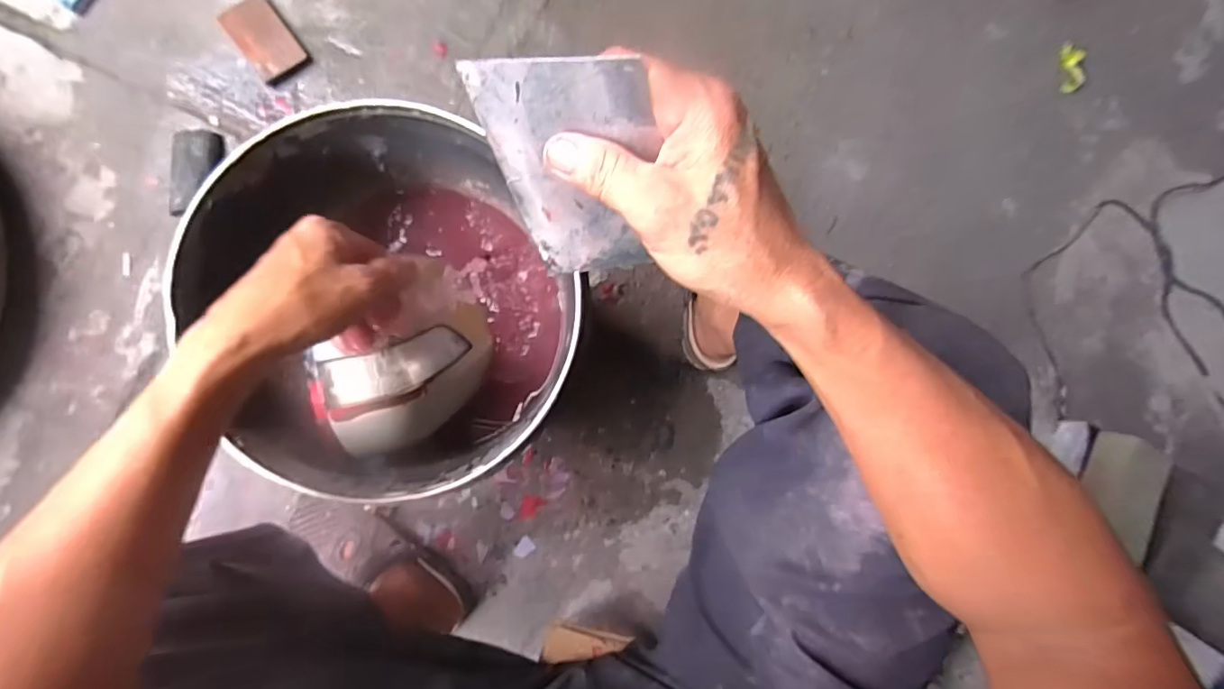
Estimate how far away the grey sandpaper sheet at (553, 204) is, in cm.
26.6
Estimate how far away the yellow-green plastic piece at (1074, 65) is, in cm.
96.2
